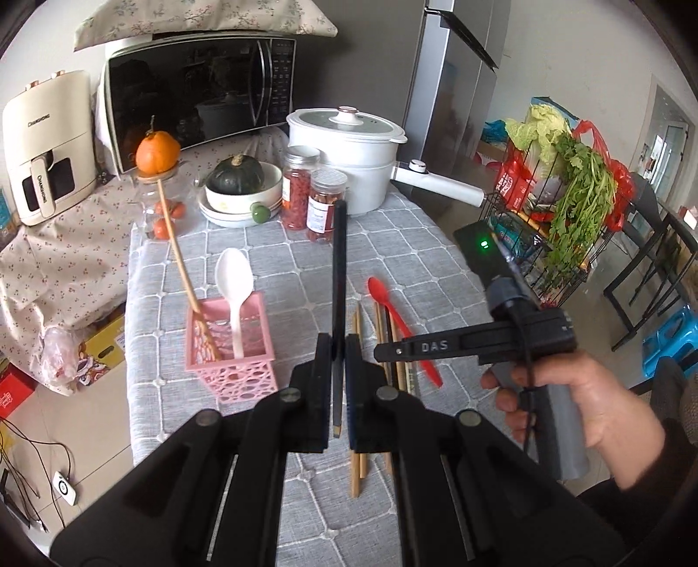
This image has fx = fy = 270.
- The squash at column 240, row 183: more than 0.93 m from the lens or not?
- no
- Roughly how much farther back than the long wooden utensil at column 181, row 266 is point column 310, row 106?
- 0.539 m
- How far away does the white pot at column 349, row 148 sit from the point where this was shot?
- 0.414 m
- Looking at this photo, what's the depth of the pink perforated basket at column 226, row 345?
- 0.282 m
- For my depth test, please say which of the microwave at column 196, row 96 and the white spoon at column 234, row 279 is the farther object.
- the microwave
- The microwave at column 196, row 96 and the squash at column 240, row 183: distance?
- 0.240 m
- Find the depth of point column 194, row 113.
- 0.424 m
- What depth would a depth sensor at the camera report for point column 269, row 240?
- 0.452 m
